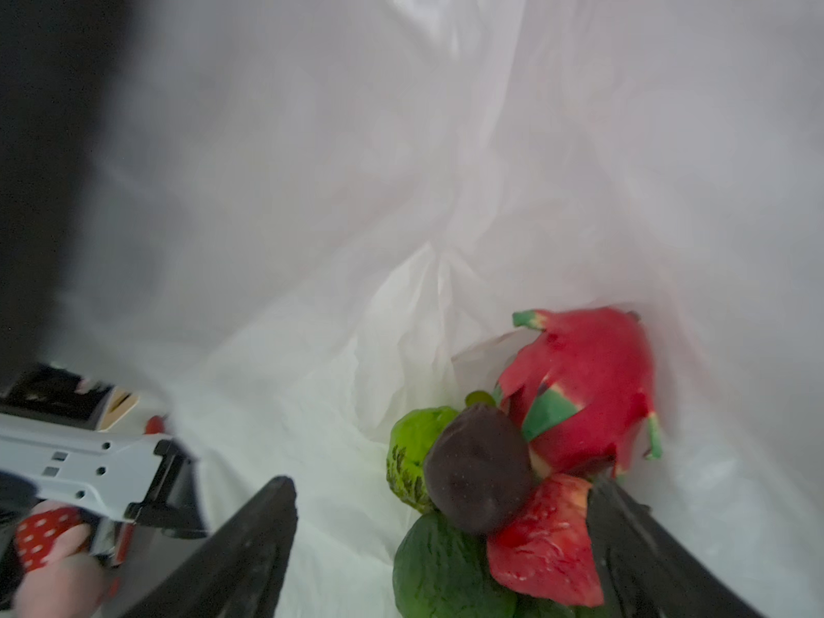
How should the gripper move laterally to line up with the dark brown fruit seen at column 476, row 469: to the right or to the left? right
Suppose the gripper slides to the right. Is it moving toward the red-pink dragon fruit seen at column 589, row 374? yes
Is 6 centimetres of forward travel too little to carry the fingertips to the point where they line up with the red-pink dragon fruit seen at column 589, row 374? yes
